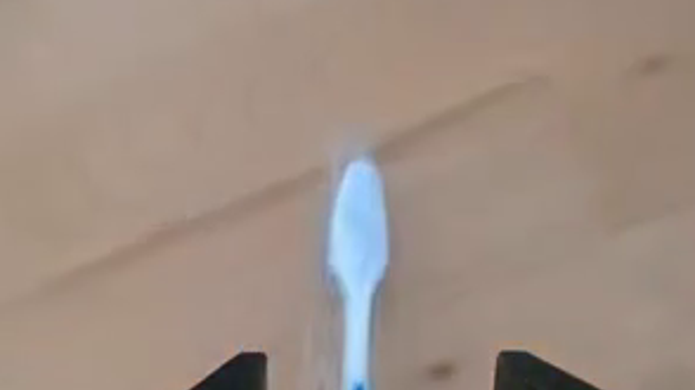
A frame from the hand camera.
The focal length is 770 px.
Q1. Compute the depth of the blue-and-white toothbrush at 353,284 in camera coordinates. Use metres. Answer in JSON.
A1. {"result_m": 0.185}

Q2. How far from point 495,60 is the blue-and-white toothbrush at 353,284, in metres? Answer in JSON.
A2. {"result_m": 0.071}

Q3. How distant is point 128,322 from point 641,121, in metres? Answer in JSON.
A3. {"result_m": 0.137}

